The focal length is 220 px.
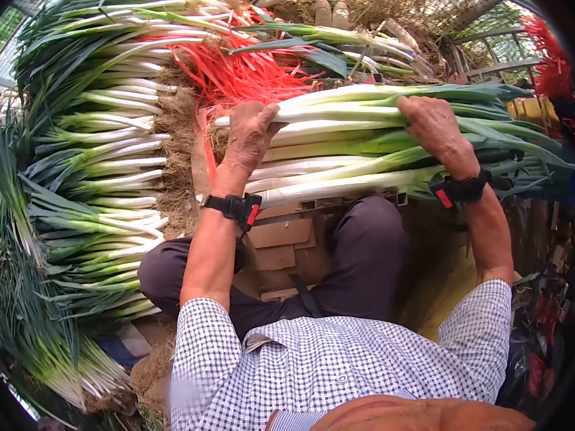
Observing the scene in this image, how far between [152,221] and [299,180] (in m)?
0.578

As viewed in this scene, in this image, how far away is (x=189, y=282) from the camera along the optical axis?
0.307 m

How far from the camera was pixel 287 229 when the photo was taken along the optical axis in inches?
32.08

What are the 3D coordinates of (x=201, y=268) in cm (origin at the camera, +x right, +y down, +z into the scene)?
(-13.1, 8.2, 31.2)

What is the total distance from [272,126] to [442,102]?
0.301 meters

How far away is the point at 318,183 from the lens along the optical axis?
41.9 cm

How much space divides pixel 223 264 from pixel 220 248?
0.088 feet

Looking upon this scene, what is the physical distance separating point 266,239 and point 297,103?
0.535m

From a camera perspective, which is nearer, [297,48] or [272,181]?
[272,181]

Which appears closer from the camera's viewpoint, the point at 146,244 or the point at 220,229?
the point at 220,229

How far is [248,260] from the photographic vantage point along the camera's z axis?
81.6 centimetres

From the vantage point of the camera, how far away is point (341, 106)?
1.233ft

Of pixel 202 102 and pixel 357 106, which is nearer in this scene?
pixel 357 106

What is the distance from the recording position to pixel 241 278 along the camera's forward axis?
2.705 feet

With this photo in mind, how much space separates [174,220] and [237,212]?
0.445 meters

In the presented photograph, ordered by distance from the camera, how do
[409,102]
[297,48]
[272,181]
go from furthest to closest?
[297,48] > [272,181] > [409,102]

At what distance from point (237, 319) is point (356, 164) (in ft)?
1.385

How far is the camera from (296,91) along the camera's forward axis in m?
0.734

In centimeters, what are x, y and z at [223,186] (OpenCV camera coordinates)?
(-10.6, -4.8, 35.6)

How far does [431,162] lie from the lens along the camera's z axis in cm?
38.5

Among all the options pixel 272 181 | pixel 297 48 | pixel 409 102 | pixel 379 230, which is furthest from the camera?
pixel 297 48

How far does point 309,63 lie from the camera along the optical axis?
2.270 feet

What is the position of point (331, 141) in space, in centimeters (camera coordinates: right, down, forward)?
(9.6, -15.7, 44.3)
